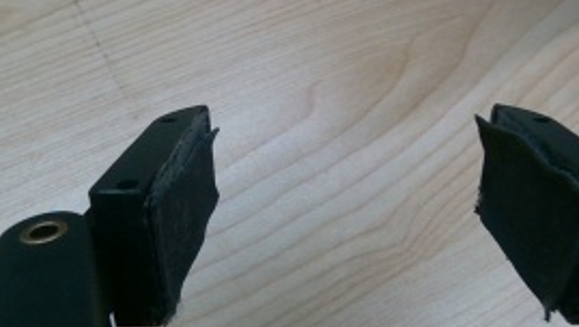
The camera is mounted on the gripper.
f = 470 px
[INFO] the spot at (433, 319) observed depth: 0.155m
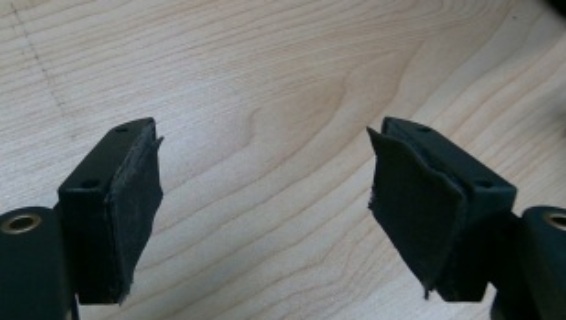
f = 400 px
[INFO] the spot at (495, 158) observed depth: 0.195m
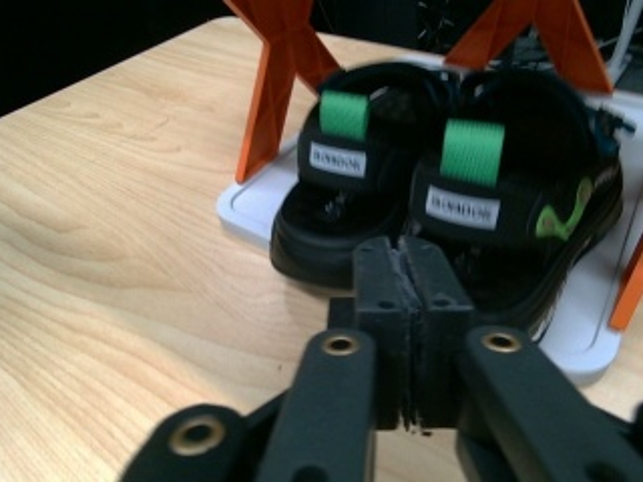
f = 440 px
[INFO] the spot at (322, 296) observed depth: 0.239m
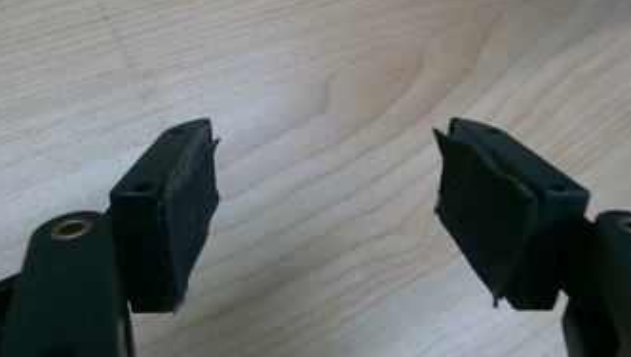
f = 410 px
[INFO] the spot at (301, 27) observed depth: 0.176m
